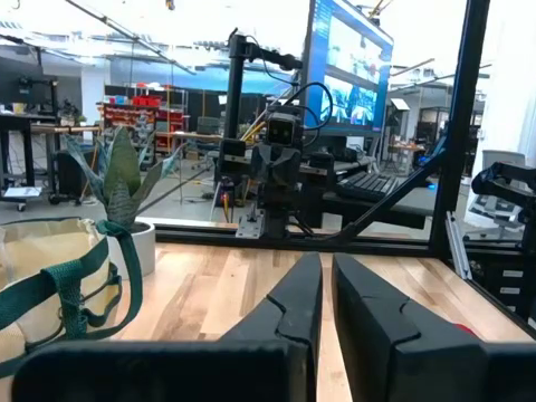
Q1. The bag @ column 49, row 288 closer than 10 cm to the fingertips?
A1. Nope

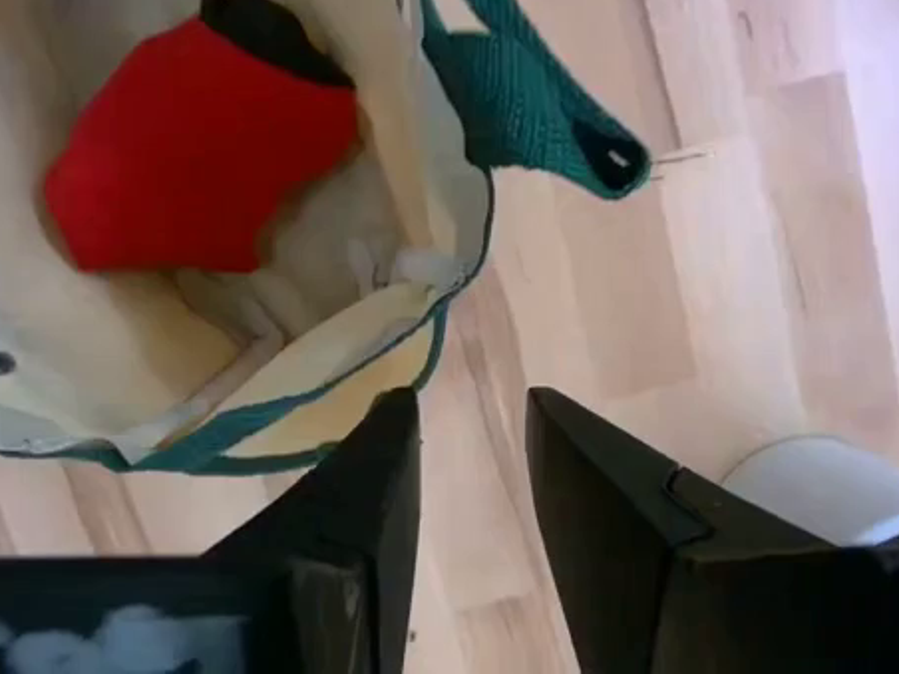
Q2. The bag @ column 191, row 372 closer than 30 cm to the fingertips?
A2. Yep

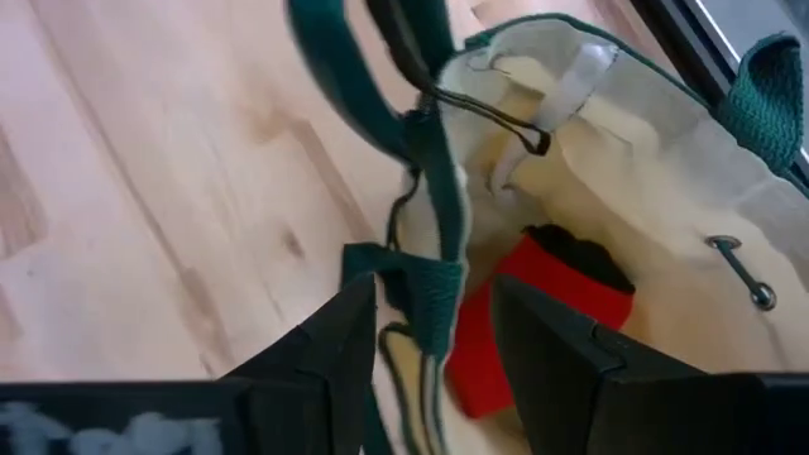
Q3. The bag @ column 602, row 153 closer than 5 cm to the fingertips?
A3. Nope

